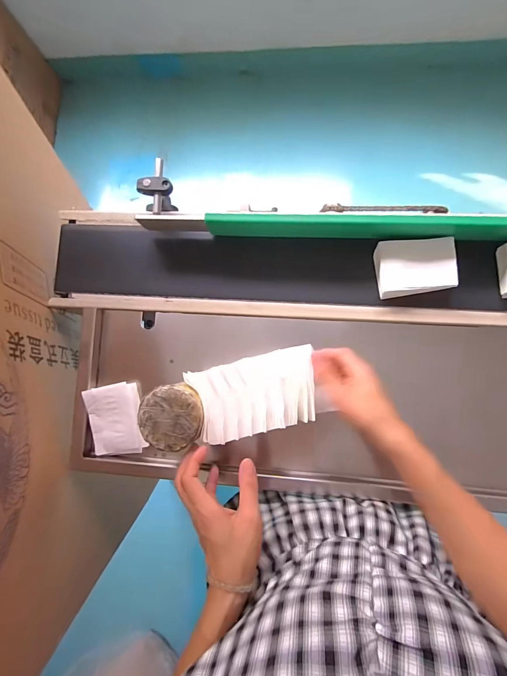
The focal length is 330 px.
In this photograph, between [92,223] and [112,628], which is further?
[112,628]

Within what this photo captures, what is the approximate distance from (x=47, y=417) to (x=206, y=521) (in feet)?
0.983

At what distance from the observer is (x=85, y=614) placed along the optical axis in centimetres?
121.1

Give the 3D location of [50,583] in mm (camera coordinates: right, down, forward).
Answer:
(-256, 308, 417)

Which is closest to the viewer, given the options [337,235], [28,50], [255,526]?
[255,526]

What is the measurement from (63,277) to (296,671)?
1.929 feet

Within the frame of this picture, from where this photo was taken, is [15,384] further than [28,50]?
No

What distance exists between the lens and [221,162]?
5.993 ft

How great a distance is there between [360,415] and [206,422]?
193mm

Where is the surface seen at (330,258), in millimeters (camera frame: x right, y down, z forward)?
(134, -139, 574)

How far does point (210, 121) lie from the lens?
1695 mm

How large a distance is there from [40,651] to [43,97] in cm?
195.0

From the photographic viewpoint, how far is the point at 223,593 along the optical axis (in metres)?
0.336

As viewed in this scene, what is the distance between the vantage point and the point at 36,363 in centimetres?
47.9

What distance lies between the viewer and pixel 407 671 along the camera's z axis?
0.684ft

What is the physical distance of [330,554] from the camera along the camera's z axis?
32.8cm

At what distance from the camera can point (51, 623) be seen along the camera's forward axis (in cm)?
39.2

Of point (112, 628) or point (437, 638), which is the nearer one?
point (437, 638)

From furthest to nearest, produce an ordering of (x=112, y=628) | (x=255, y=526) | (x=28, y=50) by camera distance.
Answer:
(x=28, y=50) > (x=112, y=628) > (x=255, y=526)

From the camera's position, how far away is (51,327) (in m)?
0.550

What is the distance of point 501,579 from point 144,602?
1466mm

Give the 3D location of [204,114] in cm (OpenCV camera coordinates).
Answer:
(-24.8, -113.6, 168.4)

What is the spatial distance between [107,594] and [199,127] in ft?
7.040
